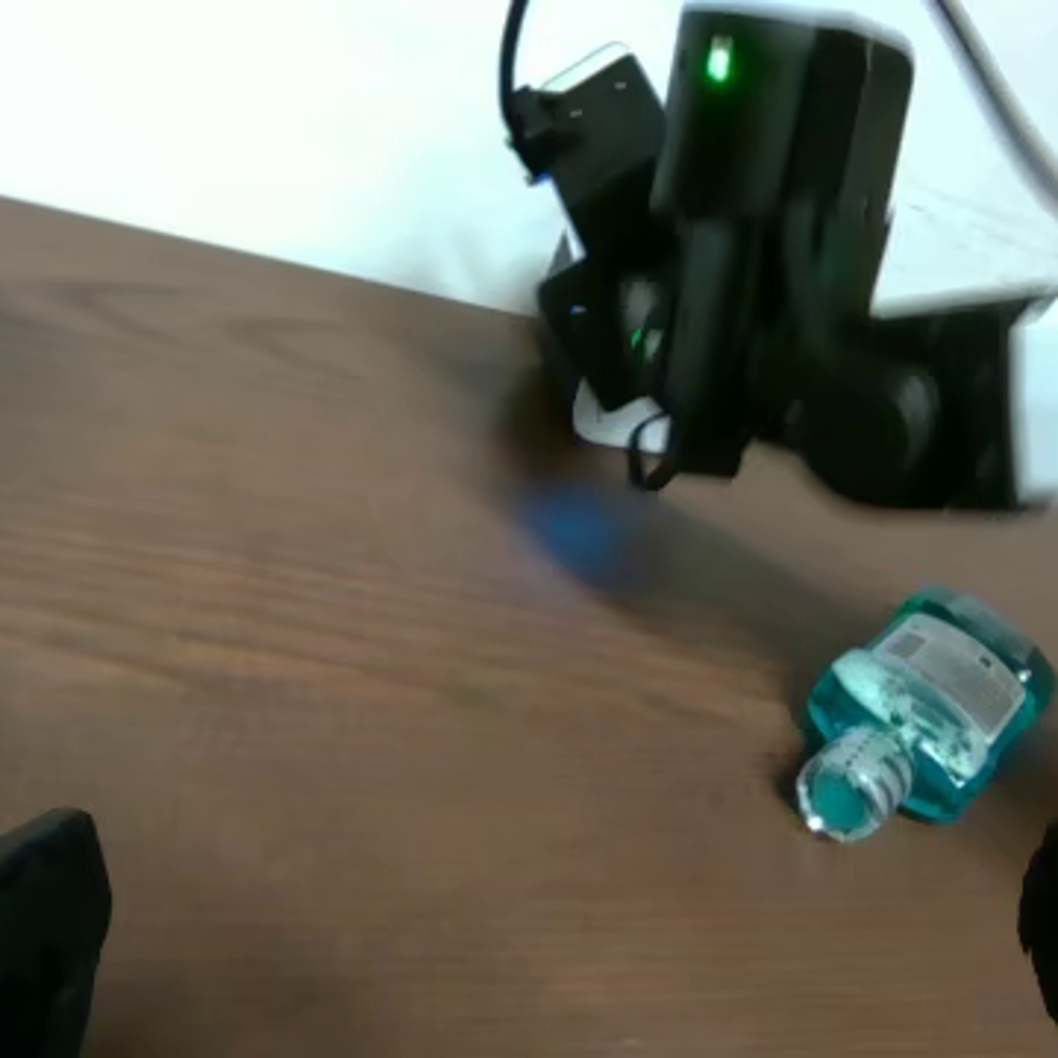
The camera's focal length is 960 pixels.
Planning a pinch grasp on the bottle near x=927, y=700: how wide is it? About 7 centimeters, judging by the image.
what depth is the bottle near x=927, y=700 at 36 centimeters.
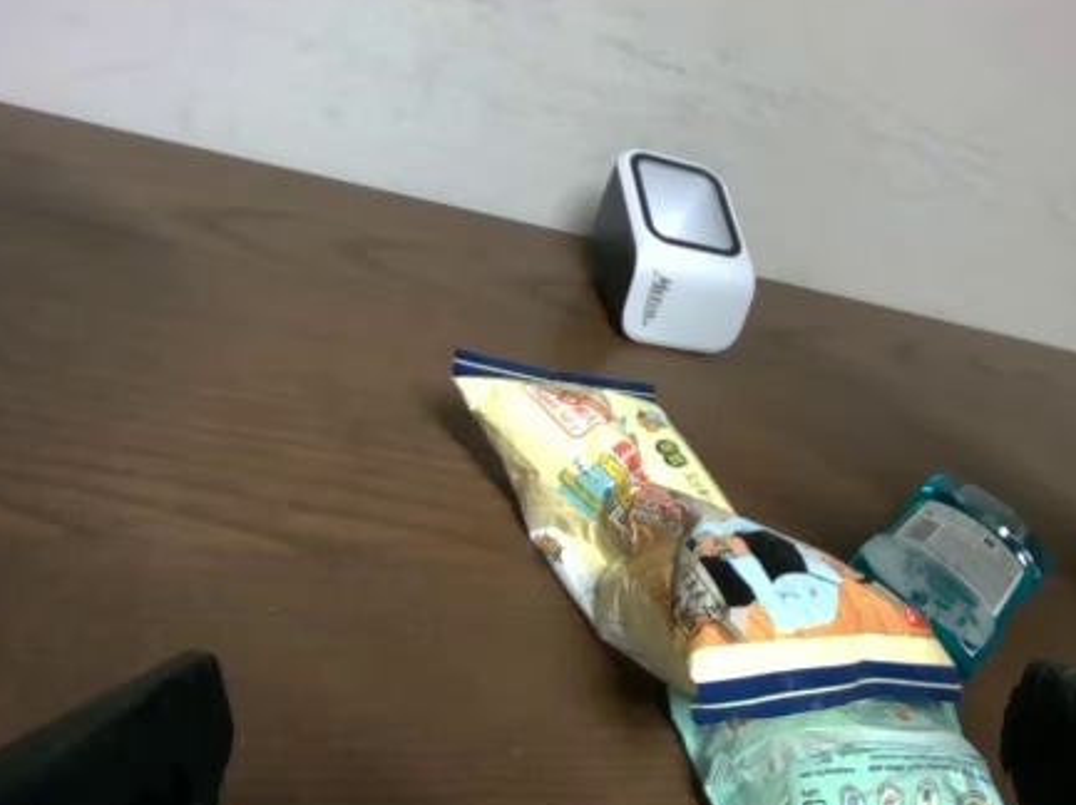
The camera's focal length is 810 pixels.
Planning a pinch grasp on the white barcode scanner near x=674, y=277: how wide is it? About 11 centimeters, judging by the image.
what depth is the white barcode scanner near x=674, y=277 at 49 centimeters.
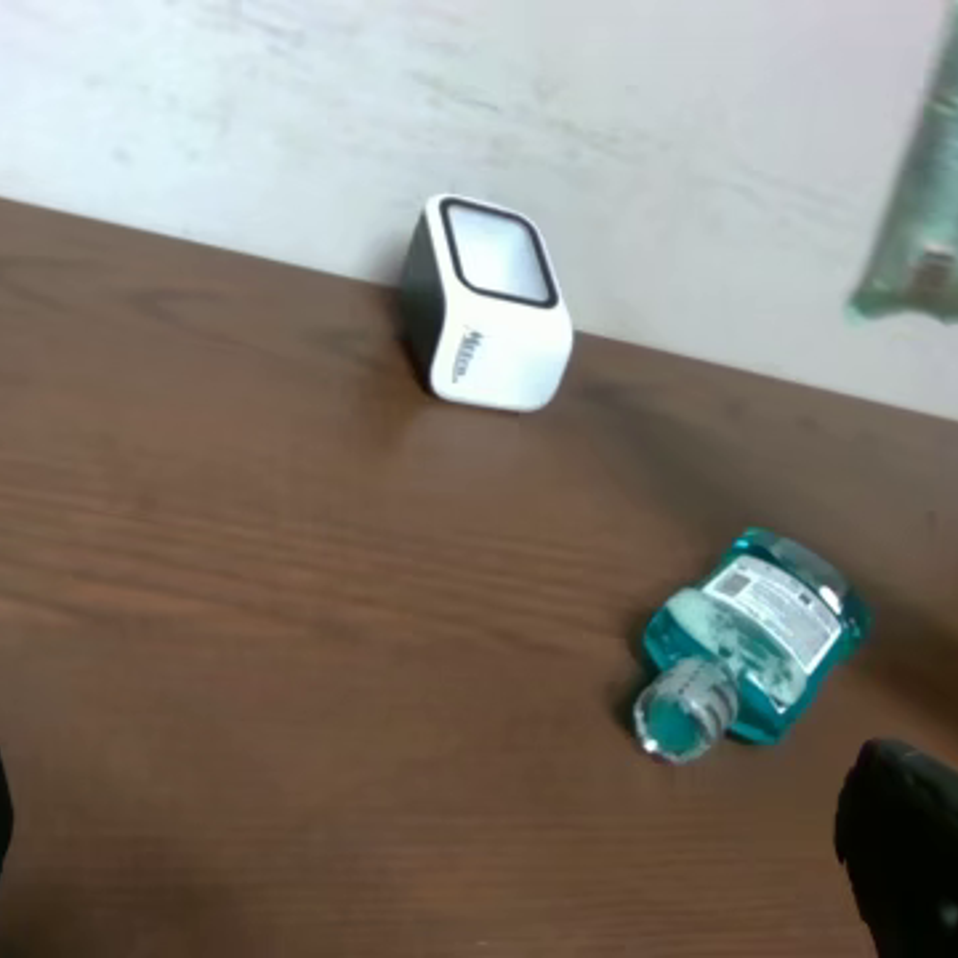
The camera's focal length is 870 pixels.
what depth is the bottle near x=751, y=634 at 36 centimeters.
